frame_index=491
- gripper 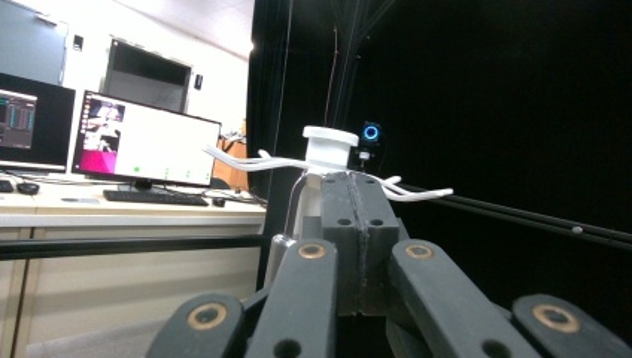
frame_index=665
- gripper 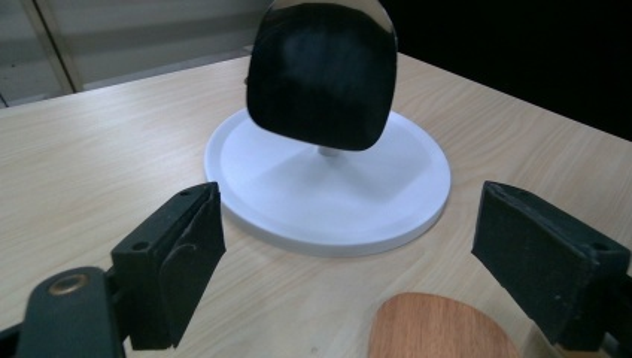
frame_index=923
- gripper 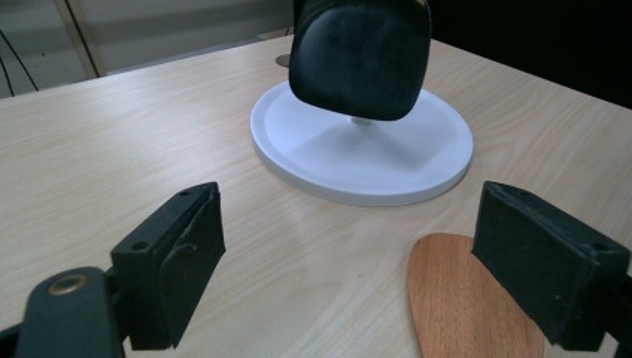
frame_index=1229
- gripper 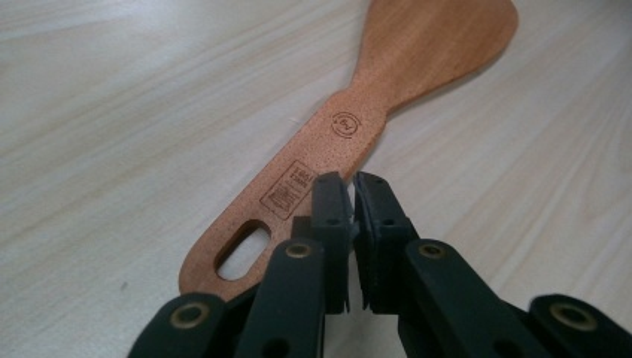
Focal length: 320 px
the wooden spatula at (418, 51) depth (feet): 0.5
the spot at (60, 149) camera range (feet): 0.3
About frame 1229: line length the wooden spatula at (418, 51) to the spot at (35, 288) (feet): 0.6
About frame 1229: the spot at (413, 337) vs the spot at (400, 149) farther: spot at (400, 149)
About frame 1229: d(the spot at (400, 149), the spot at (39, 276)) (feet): 0.4
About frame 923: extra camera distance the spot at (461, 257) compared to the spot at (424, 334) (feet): 0.1
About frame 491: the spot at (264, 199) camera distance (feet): 6.5
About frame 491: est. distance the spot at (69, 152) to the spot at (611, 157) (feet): 6.0
